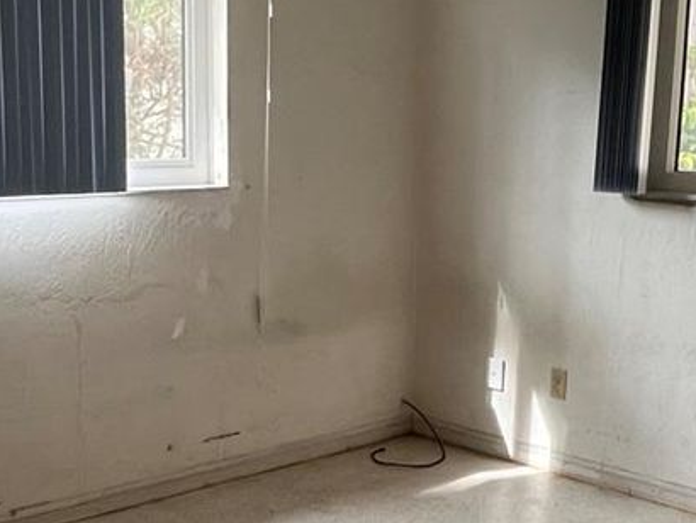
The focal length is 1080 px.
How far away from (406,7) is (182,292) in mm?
1411

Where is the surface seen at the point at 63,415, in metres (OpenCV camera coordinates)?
(-0.85, 0.46, 3.16)

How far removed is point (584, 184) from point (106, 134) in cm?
160

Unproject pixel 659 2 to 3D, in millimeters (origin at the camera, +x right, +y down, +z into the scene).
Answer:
(968, -804, 3475)

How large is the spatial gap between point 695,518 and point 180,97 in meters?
2.11

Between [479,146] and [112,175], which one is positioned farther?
[479,146]

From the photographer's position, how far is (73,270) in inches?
123

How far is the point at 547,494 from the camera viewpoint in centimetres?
359

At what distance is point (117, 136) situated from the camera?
311 cm

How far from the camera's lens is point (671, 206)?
3472mm

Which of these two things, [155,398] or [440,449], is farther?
[440,449]

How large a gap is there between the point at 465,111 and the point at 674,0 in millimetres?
831

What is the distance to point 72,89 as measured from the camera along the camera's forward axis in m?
2.99

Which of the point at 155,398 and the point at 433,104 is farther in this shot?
the point at 433,104

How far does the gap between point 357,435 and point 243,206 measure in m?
1.06

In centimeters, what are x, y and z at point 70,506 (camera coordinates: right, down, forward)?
(-85, 75, 321)

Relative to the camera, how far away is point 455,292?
410 cm

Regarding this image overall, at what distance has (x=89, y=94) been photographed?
119 inches

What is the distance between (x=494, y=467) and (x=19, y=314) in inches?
70.7

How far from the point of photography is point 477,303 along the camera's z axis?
13.2ft

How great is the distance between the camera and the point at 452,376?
4.14 metres
